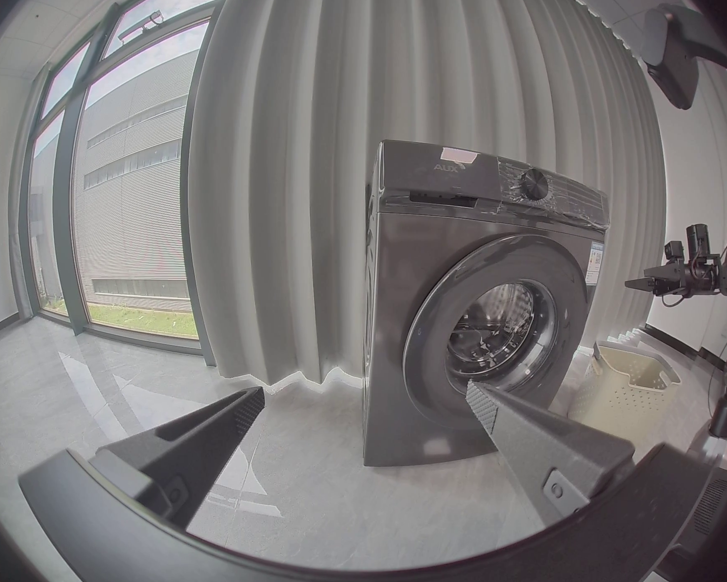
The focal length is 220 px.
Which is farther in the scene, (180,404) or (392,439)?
(180,404)

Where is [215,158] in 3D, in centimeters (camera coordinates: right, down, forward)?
(-53.4, -47.1, 60.1)

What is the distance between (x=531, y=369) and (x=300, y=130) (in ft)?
3.252

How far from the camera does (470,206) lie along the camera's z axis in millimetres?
331

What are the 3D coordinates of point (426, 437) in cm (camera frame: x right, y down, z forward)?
(16.9, 39.7, 51.0)

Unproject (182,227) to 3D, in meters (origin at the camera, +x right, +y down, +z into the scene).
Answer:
(-0.762, -0.259, 0.721)

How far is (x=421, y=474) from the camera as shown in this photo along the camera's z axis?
53.5 centimetres

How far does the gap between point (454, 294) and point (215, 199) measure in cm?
82.8

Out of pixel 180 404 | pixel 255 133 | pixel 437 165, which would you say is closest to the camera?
pixel 437 165

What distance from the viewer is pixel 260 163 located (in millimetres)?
613

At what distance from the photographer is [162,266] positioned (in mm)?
935

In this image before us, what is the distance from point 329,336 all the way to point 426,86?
41.69 inches

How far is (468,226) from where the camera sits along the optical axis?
344mm

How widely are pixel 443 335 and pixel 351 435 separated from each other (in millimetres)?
552

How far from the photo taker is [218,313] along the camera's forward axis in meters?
0.776

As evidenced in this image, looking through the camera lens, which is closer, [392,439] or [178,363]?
[392,439]

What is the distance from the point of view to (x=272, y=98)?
54.2cm

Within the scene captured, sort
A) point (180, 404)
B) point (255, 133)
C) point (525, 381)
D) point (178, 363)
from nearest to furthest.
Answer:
point (525, 381) → point (255, 133) → point (180, 404) → point (178, 363)

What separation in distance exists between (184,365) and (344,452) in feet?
3.078

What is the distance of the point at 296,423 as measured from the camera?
2.341 feet

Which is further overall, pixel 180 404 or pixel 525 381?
pixel 180 404

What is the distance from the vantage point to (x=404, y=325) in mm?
402

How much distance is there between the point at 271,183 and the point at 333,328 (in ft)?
1.992
